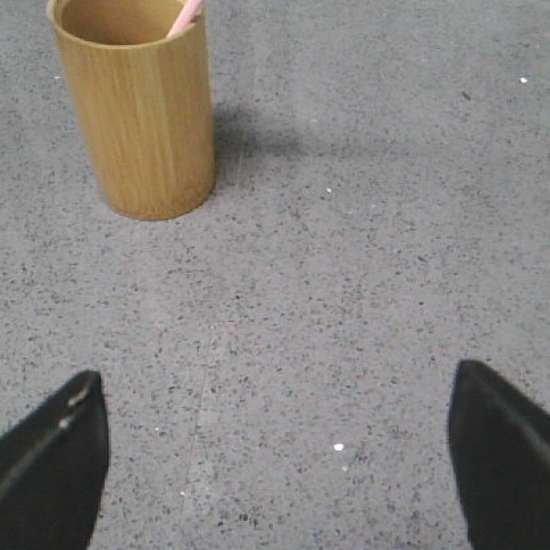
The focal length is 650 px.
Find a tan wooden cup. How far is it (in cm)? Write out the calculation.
Location: (138, 82)
Opposite edges: (75, 111), (207, 74)
Size in pixels = √((207 - 75)² + (111 - 74)²) = 137 px
Actual size ≈ 7.6 cm
Depth = focal length · actual size / size in pixels = 650 · 7.6 / 137 = 36.1 cm
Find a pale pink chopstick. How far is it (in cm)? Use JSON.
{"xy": [194, 9], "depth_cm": 32.9}
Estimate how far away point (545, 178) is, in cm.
45.4
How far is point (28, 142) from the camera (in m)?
0.466
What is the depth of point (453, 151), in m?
0.470
